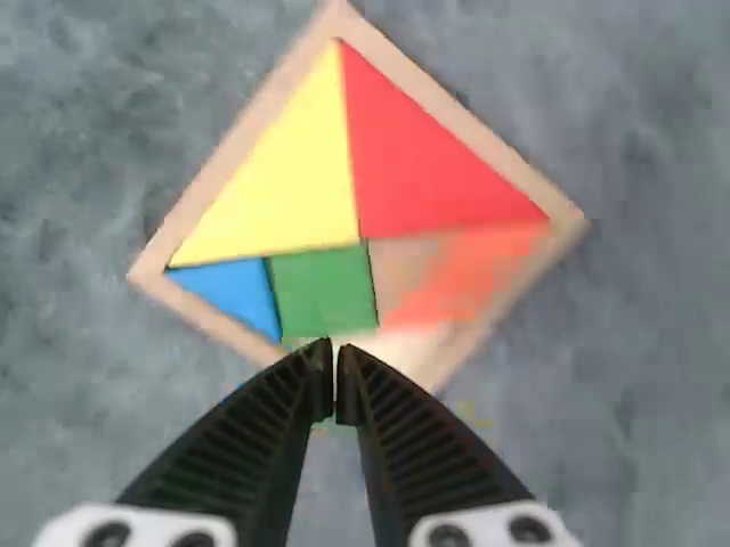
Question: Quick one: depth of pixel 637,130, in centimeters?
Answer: Looking through the camera, pixel 637,130 is about 20.3 centimeters away.

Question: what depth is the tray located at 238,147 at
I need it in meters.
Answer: The tray located at 238,147 sits 0.189 meters from the camera.

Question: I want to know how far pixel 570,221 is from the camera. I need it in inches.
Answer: The camera is separated from pixel 570,221 by 8.2 inches.

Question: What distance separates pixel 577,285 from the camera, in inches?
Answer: The camera sees pixel 577,285 at a depth of 8.4 inches.

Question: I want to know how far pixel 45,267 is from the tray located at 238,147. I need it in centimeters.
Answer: Pixel 45,267 and the tray located at 238,147 sit about 8.8 centimeters from each other.

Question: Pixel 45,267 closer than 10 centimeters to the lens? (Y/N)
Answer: N

